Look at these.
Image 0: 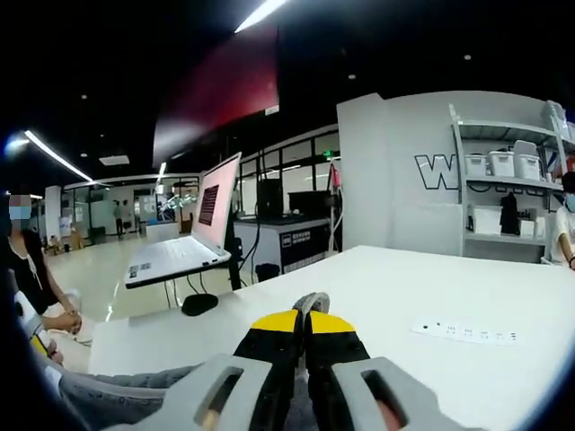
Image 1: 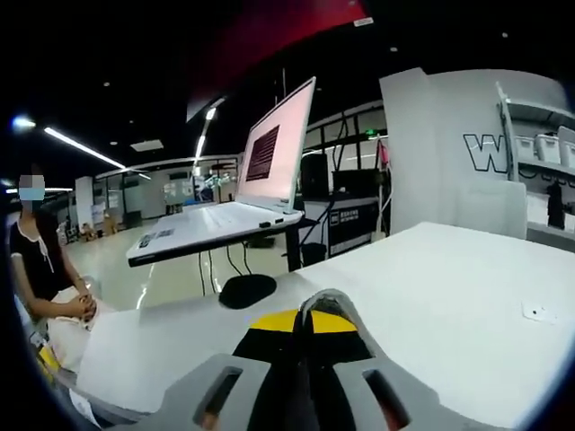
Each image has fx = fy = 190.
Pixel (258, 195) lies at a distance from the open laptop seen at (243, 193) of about five inches.
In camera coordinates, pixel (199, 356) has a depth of six inches.
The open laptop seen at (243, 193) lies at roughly nineteen inches from the camera.
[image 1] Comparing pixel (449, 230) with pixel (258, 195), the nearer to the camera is pixel (258, 195).
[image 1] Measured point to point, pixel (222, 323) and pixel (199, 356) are three inches apart.
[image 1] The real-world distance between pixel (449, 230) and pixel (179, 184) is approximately two hundred twenty-seven inches.
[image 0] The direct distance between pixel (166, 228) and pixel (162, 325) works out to one hundred thirty-three inches.
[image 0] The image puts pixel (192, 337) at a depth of thirteen inches.
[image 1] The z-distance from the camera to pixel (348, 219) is eighty-six inches.
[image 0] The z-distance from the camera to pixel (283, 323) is four inches.
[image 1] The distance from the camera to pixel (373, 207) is ninety-five inches.
